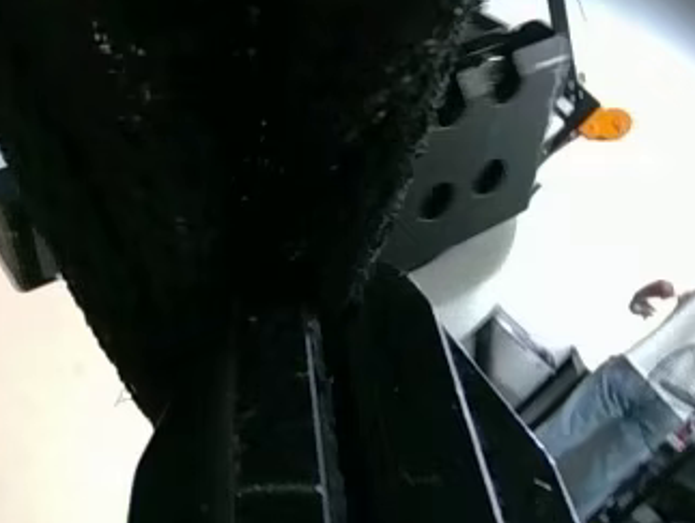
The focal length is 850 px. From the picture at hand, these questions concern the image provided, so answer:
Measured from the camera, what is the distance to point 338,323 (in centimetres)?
7.6

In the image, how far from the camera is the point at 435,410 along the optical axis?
2.64 inches

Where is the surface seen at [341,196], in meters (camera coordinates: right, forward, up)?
(-0.001, 0.072, 0.005)

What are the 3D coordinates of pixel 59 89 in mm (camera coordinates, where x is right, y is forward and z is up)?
(-25, 71, 15)

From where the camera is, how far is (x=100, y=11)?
67 millimetres

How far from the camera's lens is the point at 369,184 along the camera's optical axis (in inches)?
2.79

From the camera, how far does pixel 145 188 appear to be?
7.2cm

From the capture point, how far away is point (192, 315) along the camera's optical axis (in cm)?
8.0

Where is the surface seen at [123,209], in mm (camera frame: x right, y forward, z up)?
(-20, 74, 5)

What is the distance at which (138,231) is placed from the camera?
0.075 metres

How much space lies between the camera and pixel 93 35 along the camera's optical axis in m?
0.068

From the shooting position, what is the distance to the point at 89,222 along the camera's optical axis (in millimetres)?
77
